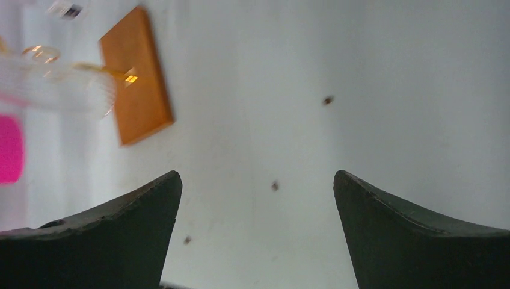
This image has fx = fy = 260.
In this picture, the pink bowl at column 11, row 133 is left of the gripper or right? Left, no doubt.
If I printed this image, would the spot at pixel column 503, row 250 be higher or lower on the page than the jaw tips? In the image, the spot at pixel column 503, row 250 appears lower than the jaw tips.
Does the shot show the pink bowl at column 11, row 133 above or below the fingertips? In the shot, the pink bowl at column 11, row 133 is above the fingertips.
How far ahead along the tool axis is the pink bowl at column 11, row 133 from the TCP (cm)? Approximately 10.7 cm.
